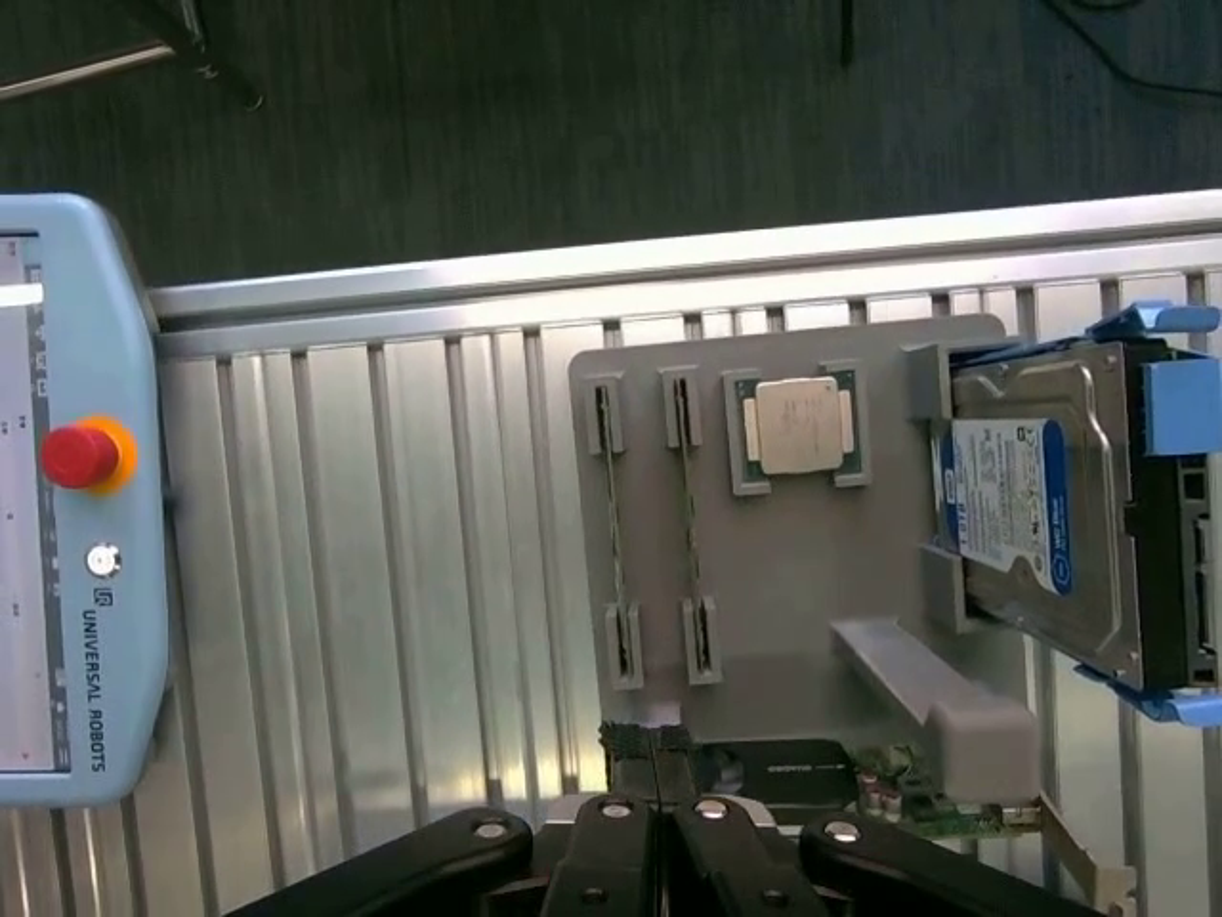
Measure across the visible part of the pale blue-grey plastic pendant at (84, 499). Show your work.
Actual size ≈ 29.1 cm
Opposite edges: (84, 199), (84, 805)
Apparent size = 805 - 199 = 606 px
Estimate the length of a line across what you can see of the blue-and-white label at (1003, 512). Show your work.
Actual size ≈ 5.8 cm
Opposite edges: (998, 418), (1007, 570)
Apparent size = sqrt((1007 - 998)^2 + (570 - 418)^2) = 152 px
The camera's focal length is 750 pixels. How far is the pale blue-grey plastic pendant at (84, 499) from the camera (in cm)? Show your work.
Depth = focal length * actual size / apparent size = 750 * 29.1 / 606 = 36.0 cm
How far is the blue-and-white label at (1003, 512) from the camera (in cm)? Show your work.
Depth = focal length * actual size / apparent size = 750 * 5.8 / 152 = 28.6 cm
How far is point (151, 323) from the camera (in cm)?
36.3
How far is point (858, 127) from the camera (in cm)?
117.7
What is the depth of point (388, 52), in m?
1.20
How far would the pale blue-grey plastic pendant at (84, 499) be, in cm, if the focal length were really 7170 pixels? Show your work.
Depth = focal length * actual size / apparent size = 7170 * 29.1 / 606 = 344.3 cm
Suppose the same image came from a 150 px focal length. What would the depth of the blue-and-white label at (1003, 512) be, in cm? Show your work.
Depth = focal length * actual size / apparent size = 150 * 5.8 / 152 = 5.7 cm
